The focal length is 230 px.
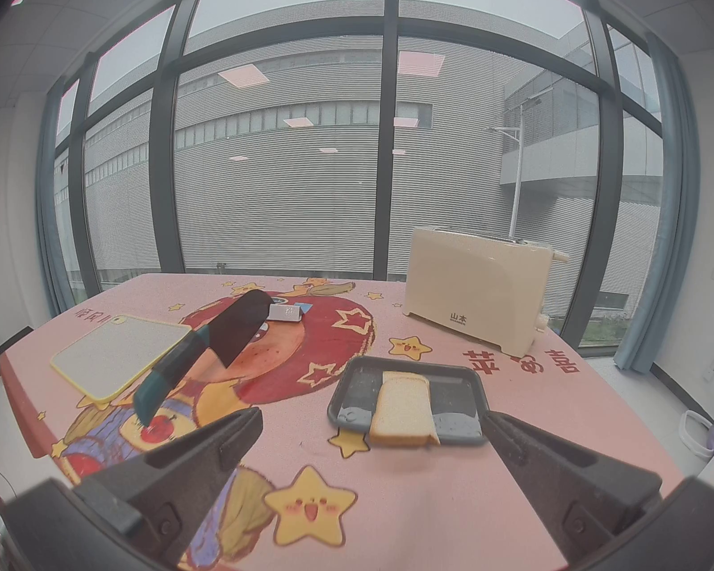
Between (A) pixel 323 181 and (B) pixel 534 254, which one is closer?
(B) pixel 534 254

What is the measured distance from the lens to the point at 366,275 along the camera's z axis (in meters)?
1.425

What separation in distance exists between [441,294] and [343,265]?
109.2 centimetres

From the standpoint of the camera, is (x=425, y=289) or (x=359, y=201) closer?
(x=425, y=289)

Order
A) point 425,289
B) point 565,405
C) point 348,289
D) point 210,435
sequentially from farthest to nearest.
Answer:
point 348,289 → point 425,289 → point 565,405 → point 210,435

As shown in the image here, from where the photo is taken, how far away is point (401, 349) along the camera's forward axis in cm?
32.6

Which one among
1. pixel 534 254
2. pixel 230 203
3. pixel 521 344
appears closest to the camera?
pixel 534 254

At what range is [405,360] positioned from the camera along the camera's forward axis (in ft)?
0.912

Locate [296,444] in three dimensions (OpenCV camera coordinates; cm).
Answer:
(-5.6, 14.1, 17.9)

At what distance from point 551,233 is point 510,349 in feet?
4.604

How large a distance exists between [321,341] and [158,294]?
0.501 meters

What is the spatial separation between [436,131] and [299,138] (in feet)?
2.483

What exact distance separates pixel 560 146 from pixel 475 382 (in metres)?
1.638

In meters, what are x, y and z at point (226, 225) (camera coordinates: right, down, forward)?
(-0.862, -0.400, 1.428)

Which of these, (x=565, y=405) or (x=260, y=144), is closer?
(x=565, y=405)

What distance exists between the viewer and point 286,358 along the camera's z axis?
0.302m

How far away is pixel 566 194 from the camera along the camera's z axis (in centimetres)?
108.4

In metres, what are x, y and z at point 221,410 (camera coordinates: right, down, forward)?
(-0.145, 0.129, 0.209)

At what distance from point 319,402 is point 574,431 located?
282mm

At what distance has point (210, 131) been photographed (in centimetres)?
122.5

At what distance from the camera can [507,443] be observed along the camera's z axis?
2.62 inches

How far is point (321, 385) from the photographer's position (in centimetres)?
25.6

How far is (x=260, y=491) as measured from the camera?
134 millimetres
